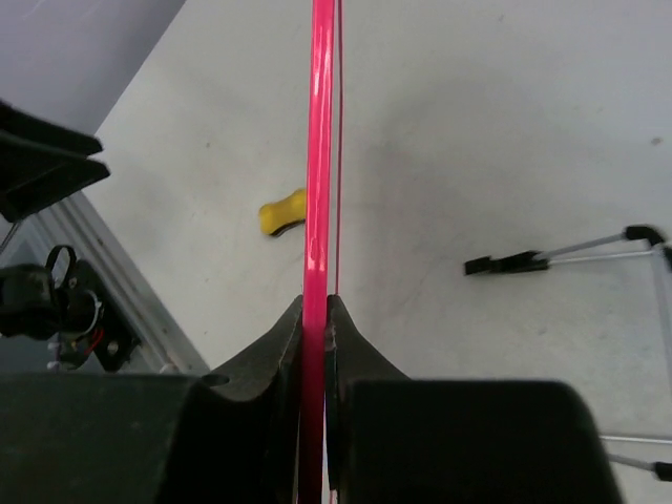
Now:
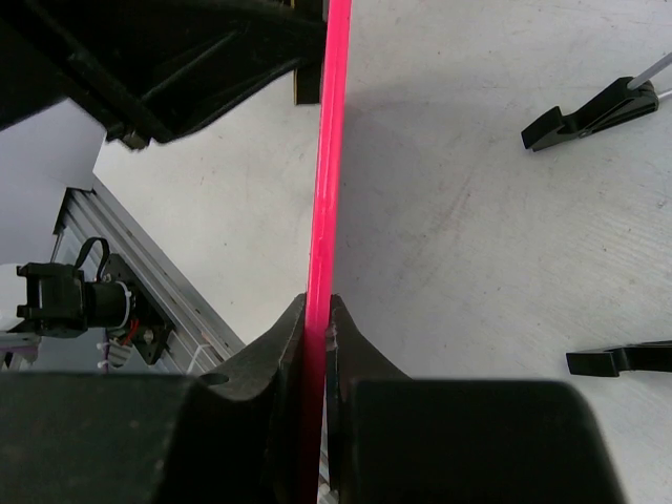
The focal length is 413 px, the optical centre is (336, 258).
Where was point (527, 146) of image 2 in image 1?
[465, 273]
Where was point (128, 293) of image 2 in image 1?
[98, 303]
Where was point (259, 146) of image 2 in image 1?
[254, 204]
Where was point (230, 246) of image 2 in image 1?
[211, 282]
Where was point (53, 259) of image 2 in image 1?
[0, 246]
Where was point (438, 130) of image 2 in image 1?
[406, 238]
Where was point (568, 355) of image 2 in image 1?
hidden
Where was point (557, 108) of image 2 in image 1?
[488, 257]
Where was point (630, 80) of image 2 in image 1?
[537, 253]
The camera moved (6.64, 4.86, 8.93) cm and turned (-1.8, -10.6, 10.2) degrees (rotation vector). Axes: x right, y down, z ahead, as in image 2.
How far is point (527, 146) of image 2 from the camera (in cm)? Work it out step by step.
In image 1: (465, 273)
Lens distortion: small
With the camera's turn undone = (465, 273) rotated by (1.8, 10.6, -10.2) degrees = (554, 229)
Shift in y = 229 - 146 = 83 px
Pixels from centre = 229 - 258 = -29 px
Depth = (focal length × move down - pixels from centre × move ahead) / shift = (413 × 4.86 - (-29) × 8.93) / 83 = (2007.18 - (-258.97)) / 83 = 2266.15 / 83 = 27.3 cm
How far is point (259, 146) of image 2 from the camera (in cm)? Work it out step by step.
In image 1: (254, 204)
Lens distortion: small
With the camera's turn undone = (254, 204) rotated by (1.8, 10.6, -10.2) degrees = (322, 200)
Shift in x = 322 - 259 = 63 px
Pixels from centre = 322 - 336 = -14 px
Depth = (focal length × move right - pixels from centre × move ahead) / shift = (413 × 6.64 - (-14) × 8.93) / 63 = (2742.32 - (-125.02)) / 63 = 2867.34 / 63 = 45.5 cm
